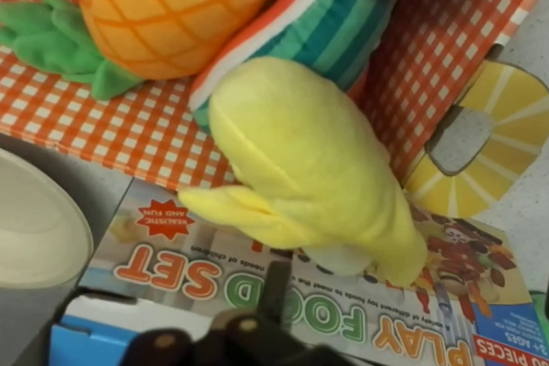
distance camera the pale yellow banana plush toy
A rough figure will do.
About 18 cm
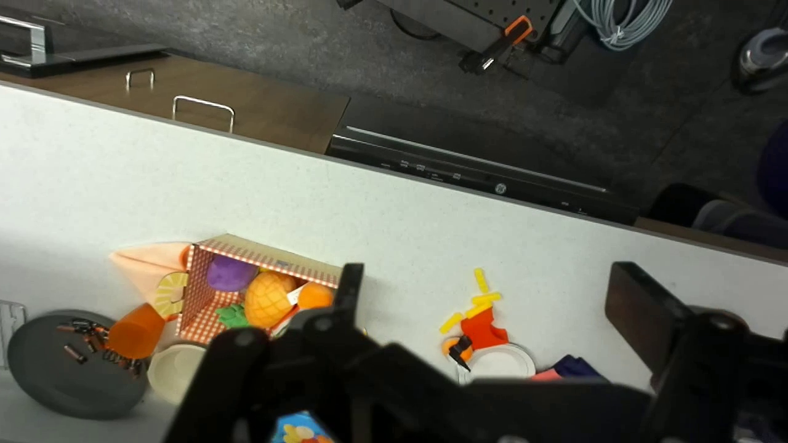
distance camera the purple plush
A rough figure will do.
About 74 cm
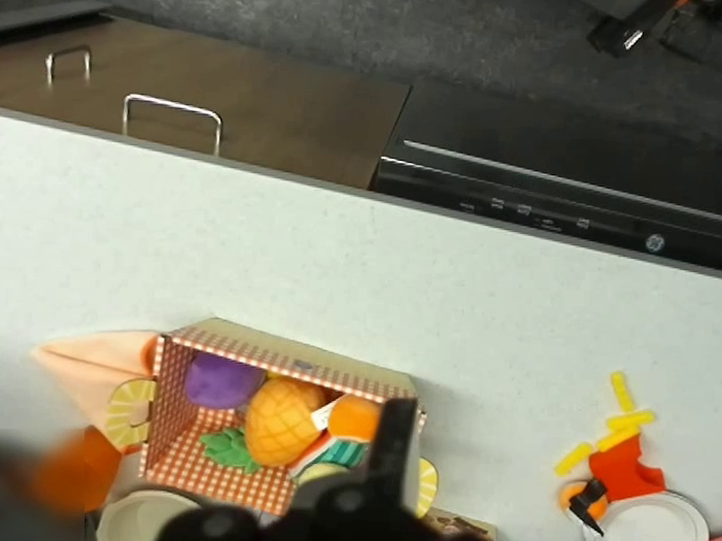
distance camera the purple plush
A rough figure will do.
About 78 cm
